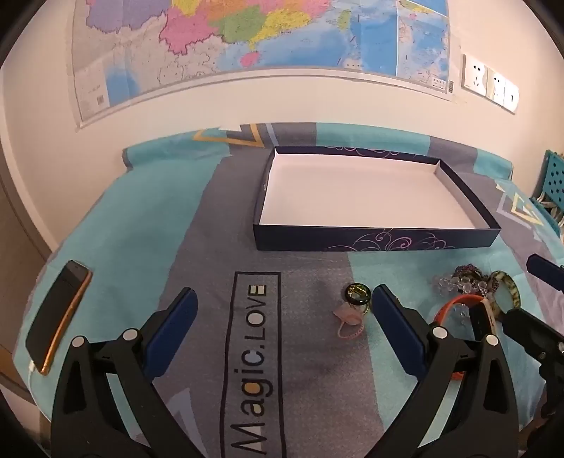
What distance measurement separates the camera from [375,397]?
0.310ft

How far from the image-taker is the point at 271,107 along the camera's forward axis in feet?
1.212

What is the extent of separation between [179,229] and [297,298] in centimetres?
19.7

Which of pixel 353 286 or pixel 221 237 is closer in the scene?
pixel 353 286

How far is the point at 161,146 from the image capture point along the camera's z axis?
416mm

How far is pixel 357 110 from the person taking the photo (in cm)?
35.9

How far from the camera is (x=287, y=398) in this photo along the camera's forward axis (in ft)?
0.345

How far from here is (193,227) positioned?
27.2cm

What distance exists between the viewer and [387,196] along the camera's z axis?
25.0 centimetres

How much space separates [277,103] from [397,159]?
0.786 ft

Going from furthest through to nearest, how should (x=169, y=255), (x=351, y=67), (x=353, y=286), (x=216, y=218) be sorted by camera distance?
(x=351, y=67)
(x=216, y=218)
(x=169, y=255)
(x=353, y=286)

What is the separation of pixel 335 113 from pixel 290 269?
0.324m

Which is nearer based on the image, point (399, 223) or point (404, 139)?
point (399, 223)

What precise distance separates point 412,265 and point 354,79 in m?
0.348

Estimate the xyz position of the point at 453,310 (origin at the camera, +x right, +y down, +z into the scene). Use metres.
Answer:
(0.134, 0.066, 0.123)

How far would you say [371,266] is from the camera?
0.178 meters

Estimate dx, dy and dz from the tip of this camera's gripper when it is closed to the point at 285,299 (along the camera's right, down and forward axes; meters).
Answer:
(0.001, 0.024, 0.039)

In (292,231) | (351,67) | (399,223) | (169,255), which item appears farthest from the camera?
(351,67)

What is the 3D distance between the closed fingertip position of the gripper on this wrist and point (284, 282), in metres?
0.054

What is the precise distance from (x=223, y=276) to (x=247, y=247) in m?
0.042

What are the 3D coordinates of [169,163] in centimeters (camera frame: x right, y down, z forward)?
(-26.3, -14.6, 43.4)

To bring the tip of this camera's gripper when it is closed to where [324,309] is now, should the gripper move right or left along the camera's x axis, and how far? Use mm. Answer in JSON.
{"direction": "right", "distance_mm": 32}

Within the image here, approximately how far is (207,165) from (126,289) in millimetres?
308

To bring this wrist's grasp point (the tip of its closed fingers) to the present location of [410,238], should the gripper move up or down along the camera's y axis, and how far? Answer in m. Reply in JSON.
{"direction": "up", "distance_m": 0.024}

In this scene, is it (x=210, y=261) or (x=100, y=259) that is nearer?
(x=210, y=261)

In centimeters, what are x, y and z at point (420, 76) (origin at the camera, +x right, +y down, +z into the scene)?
(27.4, -30.1, 29.2)

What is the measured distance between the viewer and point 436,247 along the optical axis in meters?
0.176
